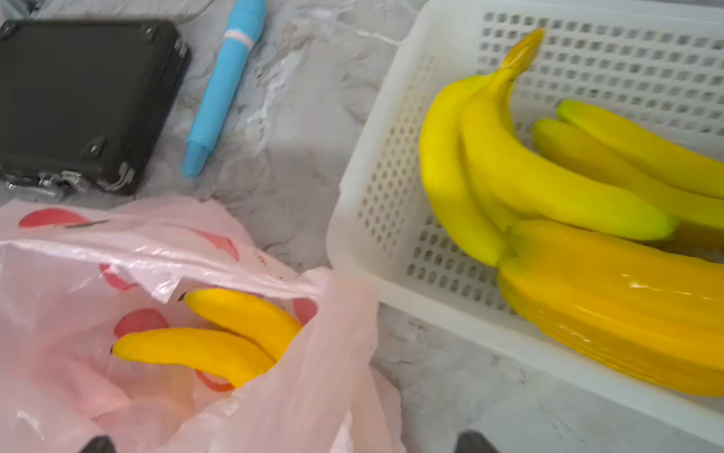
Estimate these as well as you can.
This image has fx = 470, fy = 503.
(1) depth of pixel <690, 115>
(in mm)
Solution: 413 millimeters
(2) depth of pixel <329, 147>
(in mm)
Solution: 492 millimeters
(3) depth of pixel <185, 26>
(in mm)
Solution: 596 millimeters
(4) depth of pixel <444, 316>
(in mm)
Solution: 312 millimeters
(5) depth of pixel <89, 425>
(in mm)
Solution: 299 millimeters
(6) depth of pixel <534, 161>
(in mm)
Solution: 346 millimeters
